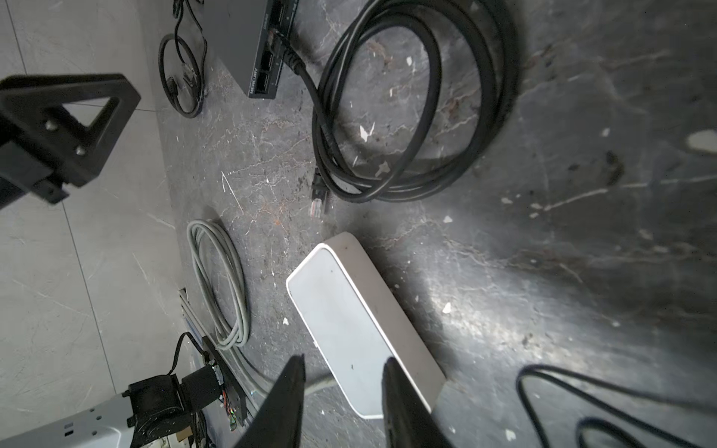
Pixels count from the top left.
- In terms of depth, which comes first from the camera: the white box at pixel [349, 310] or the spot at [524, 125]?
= spot at [524, 125]
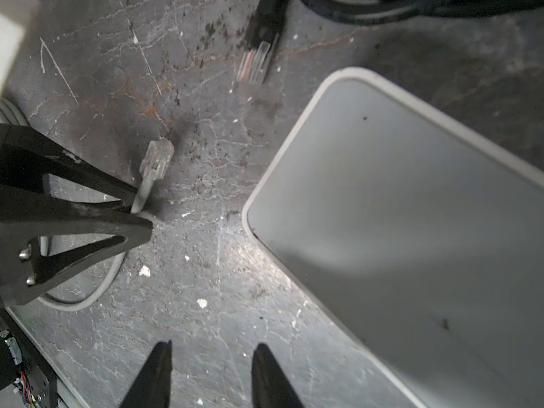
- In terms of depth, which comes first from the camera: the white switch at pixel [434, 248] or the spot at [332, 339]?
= white switch at pixel [434, 248]
